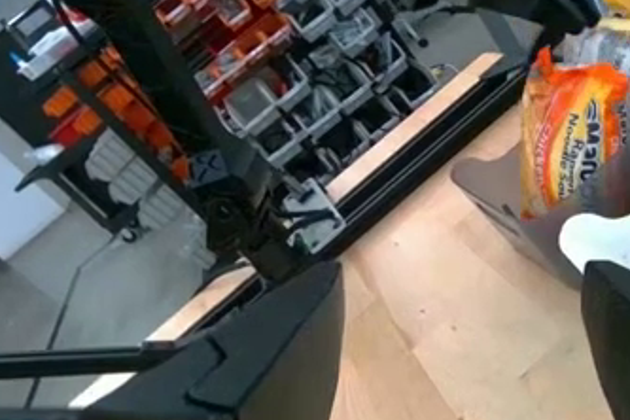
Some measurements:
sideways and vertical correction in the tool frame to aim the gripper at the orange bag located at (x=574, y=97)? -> right 0.106m, then down 0.038m
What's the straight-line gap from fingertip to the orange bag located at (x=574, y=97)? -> approx 0.334m
